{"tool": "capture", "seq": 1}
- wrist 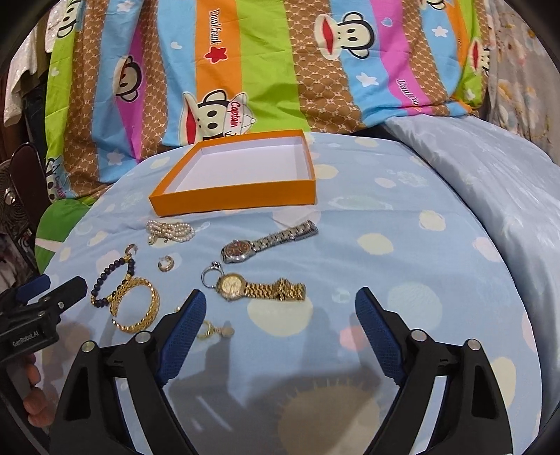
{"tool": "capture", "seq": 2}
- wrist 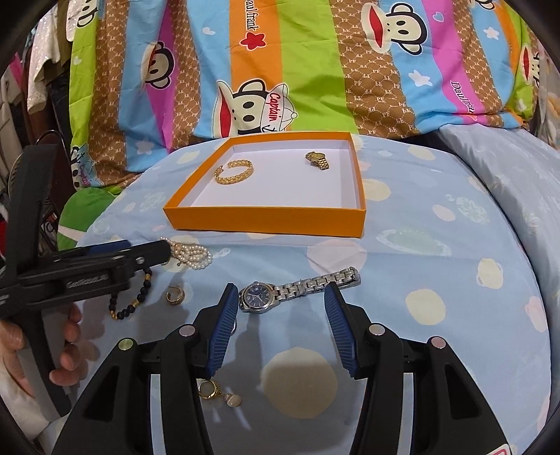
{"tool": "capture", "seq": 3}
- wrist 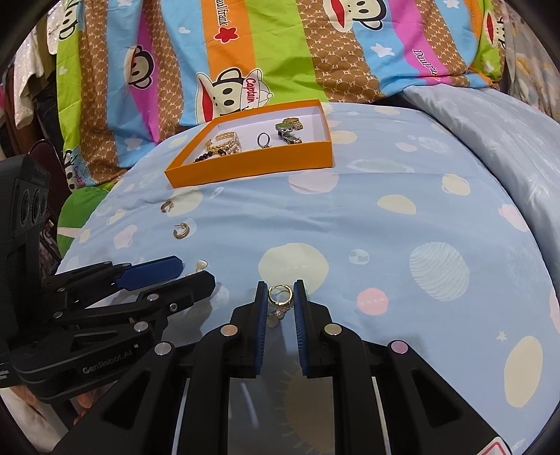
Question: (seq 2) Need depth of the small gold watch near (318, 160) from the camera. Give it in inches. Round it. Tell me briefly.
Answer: Roughly 11 inches from the viewpoint.

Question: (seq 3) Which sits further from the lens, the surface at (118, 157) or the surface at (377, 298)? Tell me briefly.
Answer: The surface at (118, 157), by depth.

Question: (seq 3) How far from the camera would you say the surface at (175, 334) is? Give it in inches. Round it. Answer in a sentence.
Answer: That's 5 inches.

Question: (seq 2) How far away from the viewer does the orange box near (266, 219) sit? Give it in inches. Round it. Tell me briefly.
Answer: Roughly 8 inches.

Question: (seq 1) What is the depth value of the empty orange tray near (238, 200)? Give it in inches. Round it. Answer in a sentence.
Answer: It's roughly 9 inches from the lens.

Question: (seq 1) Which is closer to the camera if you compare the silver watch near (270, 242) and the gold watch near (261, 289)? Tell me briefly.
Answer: the gold watch

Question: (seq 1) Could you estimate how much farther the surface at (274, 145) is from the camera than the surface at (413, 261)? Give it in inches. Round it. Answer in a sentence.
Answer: It's 9 inches farther away.

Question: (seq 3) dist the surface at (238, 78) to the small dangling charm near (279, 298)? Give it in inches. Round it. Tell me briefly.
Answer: 23 inches

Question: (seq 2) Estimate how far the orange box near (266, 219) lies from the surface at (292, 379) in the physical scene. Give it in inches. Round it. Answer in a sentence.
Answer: They're about 5 inches apart.

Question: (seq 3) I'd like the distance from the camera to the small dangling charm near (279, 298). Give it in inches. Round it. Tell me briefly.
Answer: Somewhere near 5 inches.

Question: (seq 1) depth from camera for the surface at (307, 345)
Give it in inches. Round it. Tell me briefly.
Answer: Roughly 5 inches.

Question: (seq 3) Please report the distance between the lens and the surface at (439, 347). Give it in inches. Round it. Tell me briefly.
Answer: Close to 4 inches.

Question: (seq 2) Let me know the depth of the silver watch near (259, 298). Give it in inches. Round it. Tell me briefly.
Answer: About 6 inches.

